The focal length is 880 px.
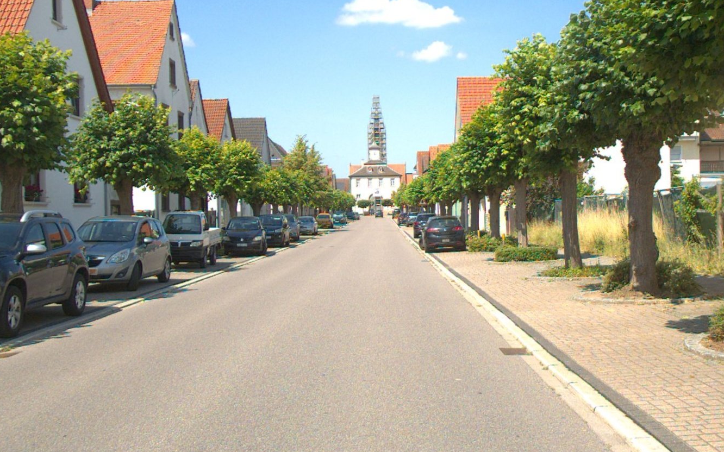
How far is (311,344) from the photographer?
34.6ft

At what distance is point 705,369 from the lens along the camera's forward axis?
814 cm

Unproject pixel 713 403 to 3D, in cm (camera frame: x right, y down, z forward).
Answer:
(276, 133, 679)

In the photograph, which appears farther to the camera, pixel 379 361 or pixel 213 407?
pixel 379 361

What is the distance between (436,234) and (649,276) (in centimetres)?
2204

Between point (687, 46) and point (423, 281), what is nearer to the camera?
point (687, 46)

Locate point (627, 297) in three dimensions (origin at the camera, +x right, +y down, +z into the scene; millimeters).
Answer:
(4201, 1081, 13715)

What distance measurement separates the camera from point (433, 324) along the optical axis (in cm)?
1247

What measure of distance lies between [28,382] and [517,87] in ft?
40.1

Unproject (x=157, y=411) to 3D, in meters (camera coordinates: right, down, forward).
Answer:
(-1.64, 1.42, 7.14)

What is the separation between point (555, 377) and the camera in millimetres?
8520

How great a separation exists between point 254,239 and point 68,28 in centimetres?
1074

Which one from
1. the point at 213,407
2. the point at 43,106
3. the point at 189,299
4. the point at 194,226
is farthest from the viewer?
the point at 194,226

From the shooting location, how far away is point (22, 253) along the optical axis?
1259 centimetres

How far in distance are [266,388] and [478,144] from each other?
1911 cm

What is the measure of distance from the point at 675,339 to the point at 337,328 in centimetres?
448

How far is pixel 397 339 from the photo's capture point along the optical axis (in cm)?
1087

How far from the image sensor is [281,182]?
58.9 meters

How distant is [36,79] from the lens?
52.6 feet

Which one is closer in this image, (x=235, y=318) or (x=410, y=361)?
(x=410, y=361)

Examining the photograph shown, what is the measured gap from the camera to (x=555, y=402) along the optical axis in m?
7.30

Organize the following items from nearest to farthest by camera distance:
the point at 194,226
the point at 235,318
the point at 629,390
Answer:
the point at 629,390, the point at 235,318, the point at 194,226

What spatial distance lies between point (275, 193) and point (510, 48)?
33.7 meters
